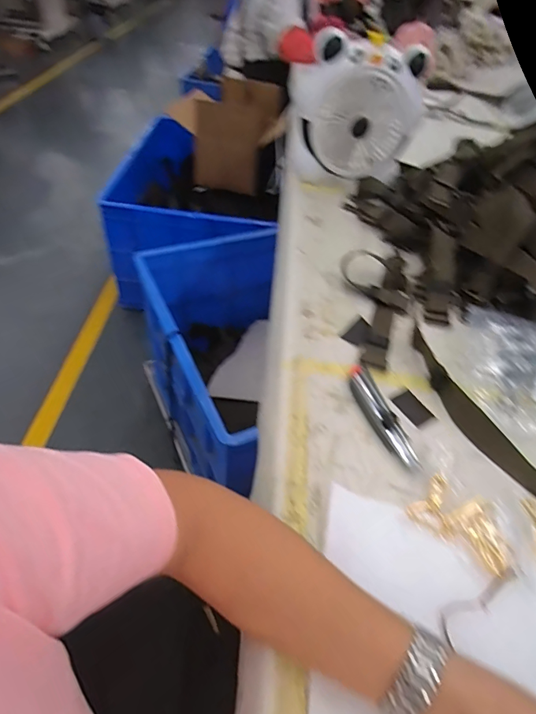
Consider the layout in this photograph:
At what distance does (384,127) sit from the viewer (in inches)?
35.56

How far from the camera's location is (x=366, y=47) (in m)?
0.80

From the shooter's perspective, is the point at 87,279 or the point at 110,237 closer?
the point at 110,237

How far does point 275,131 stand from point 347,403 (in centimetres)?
136.7

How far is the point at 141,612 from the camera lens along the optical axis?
1.433 feet

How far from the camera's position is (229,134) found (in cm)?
171.7

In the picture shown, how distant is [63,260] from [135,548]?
6.743 feet

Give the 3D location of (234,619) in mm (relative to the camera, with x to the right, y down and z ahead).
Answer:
(-27, 211, 338)

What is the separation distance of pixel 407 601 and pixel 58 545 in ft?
1.02

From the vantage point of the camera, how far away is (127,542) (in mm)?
264

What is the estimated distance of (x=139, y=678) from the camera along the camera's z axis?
1.356 feet

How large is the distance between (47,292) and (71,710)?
207.0 centimetres

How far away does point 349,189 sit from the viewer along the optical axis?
0.94m

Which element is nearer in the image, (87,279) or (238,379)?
(238,379)

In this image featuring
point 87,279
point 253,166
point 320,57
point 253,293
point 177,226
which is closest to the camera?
point 320,57

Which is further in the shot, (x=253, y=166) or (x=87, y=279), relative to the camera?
(x=87, y=279)

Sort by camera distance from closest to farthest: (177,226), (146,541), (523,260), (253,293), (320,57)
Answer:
1. (146,541)
2. (523,260)
3. (320,57)
4. (253,293)
5. (177,226)

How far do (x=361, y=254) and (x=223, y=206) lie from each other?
127.4 centimetres

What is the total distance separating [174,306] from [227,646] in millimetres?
994

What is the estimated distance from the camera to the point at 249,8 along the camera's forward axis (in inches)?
69.64

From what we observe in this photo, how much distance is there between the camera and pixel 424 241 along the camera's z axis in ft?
2.46

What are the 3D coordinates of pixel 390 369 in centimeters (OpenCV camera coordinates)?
(17.0, 1.8, 58.6)

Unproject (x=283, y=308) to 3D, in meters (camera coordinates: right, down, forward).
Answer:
(0.025, -0.076, 0.666)
